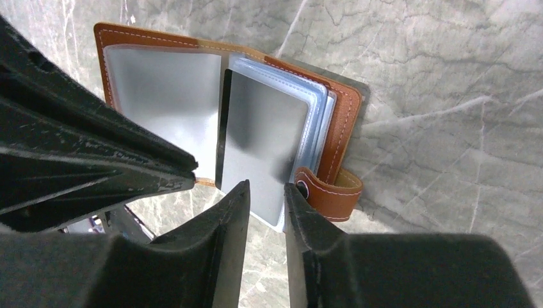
(1) Sideways move to line up with the card holder seen at 334,185, please. Reply in plain English.
Solution: Maybe 3.3 cm to the right.
